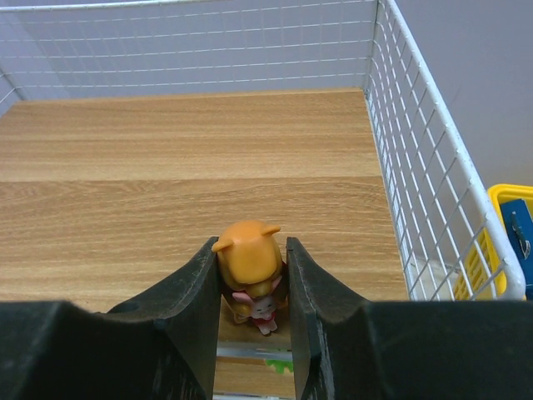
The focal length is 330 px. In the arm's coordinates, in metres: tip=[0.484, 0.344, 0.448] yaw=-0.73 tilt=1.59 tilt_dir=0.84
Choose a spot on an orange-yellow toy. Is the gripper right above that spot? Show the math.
Orange-yellow toy: at (246, 249)
Spot straight below the gripper: (259, 262)
Error right in the picture ≈ 0.002 m
Error up in the picture ≈ -0.021 m, ignoring height (the point only appears above the landing spot because of the viewpoint)
Picture right, in the arm's axes = (cos(yaw), sin(yaw)) = (cos(-0.73), sin(-0.73)) = (0.745, -0.667)
Picture up, in the arm's axes = (-sin(yaw), cos(yaw)) = (0.667, 0.745)
Move = error right * picture right + error up * picture up = 0.002 * (0.745, -0.667) + (-0.021) * (0.667, 0.745) = (-0.013, -0.017) m
New position = tip + move = (0.484, 0.344) + (-0.013, -0.017) = (0.471, 0.327) m
Distance to move = sqrt((-0.013)^2 + (-0.017)^2) = 0.021 m
Lined up (within 0.02 m)? 0.021 >= 0.02, so no
